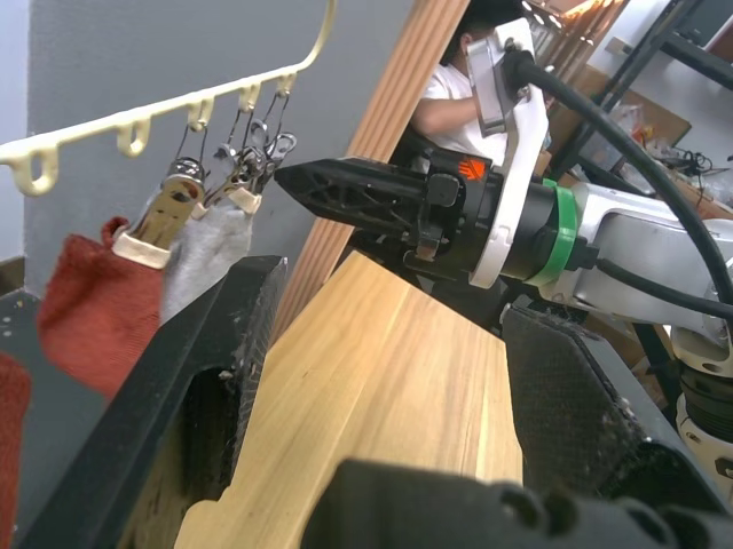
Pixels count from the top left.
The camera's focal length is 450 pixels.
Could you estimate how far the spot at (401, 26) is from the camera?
41.4cm
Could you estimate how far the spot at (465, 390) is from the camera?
48.3cm
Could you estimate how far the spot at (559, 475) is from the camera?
7.4cm
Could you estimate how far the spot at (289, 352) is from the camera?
46.4cm
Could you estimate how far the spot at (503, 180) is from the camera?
18.9cm
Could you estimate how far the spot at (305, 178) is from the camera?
20.2cm
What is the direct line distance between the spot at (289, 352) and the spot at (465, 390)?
19.1cm
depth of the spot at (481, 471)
40.5cm
